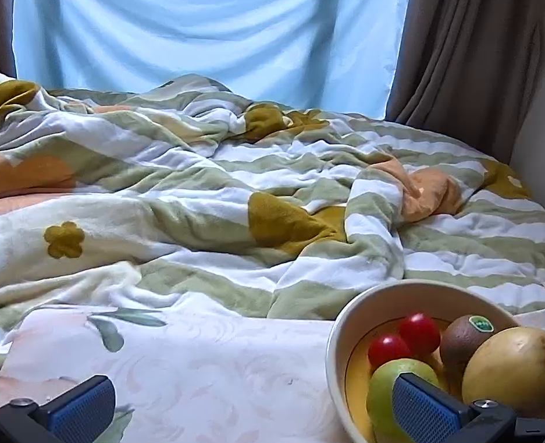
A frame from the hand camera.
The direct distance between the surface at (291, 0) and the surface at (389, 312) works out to 1208 millimeters.
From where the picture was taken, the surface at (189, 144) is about 916 millimeters away.
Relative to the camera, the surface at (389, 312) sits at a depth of 326 millimeters.
